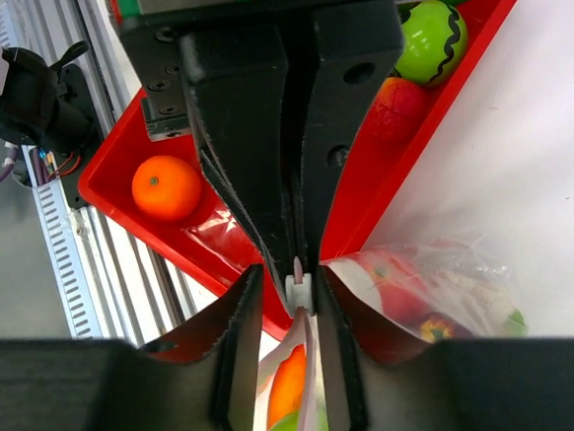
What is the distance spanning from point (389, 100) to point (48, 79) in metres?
0.36

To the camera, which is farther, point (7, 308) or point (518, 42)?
point (7, 308)

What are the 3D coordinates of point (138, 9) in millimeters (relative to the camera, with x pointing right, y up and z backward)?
(-29, 40, -75)

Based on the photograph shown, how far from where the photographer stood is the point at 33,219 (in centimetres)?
51.2

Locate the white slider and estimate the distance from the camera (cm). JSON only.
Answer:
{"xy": [300, 280], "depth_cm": 14.7}

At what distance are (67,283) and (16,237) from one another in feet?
0.34

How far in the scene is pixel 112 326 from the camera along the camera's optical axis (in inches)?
18.24

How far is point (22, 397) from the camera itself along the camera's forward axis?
3.1 cm

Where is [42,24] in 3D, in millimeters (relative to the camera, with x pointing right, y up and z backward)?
(-356, 279, -567)

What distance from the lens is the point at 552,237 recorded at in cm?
39.1

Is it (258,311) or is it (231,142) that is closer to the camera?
(231,142)

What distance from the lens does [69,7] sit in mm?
567

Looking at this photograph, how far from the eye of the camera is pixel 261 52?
0.08 meters

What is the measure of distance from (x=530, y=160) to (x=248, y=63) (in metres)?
0.43

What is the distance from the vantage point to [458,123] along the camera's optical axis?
16.98 inches

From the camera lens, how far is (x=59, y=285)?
487 millimetres

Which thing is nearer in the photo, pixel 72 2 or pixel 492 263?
pixel 492 263

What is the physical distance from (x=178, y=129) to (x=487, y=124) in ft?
1.25
